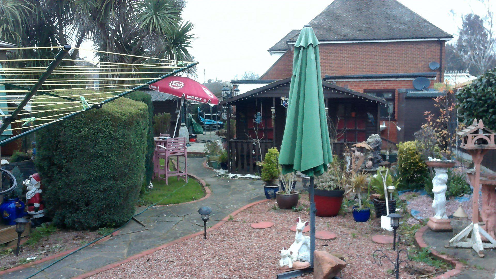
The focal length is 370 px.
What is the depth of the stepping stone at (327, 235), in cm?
561.3
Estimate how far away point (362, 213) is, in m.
6.266
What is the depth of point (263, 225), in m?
6.324
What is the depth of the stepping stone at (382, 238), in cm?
537.1
